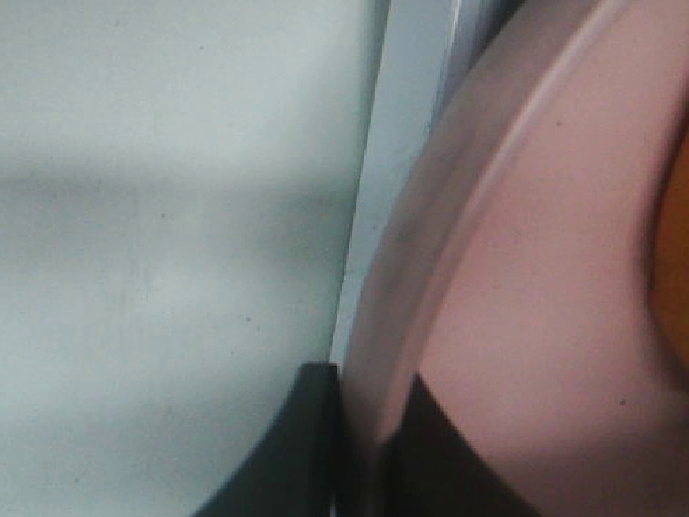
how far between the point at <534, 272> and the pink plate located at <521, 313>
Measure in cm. 0.8 cm
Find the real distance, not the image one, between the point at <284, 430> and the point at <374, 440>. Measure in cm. 1.3 cm
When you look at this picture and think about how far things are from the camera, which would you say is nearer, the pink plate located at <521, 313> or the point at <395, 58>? the pink plate located at <521, 313>
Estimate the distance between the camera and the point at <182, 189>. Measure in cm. 19.5 cm
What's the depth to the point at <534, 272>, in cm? 12.5 cm
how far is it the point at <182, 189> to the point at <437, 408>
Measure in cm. 11.9 cm
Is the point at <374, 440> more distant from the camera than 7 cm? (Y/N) Y
